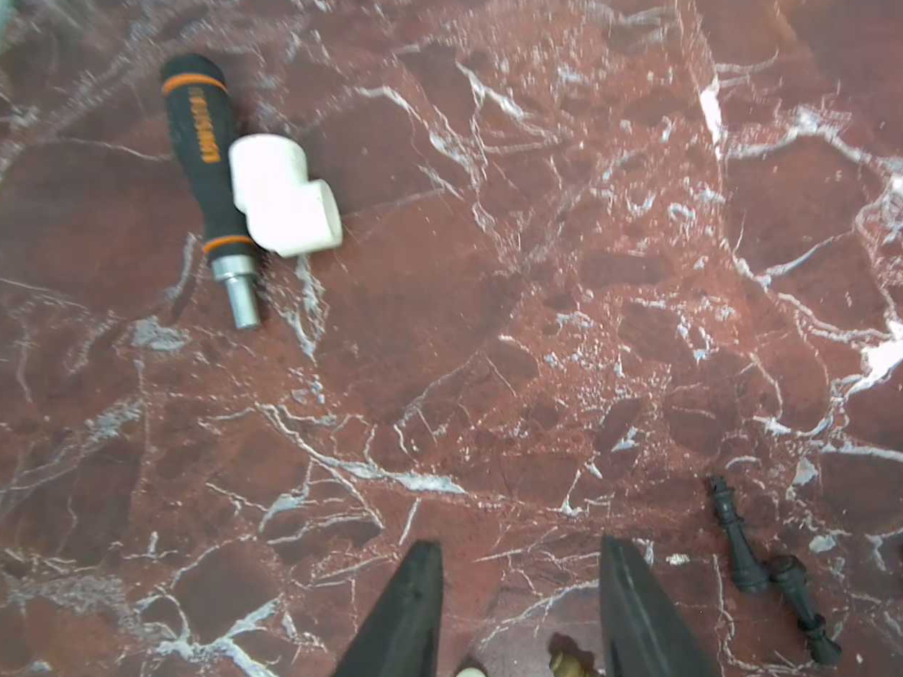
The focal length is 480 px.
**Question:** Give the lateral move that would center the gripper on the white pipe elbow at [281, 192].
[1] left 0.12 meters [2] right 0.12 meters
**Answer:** 1

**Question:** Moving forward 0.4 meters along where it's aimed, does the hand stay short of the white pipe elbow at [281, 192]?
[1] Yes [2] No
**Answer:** 2

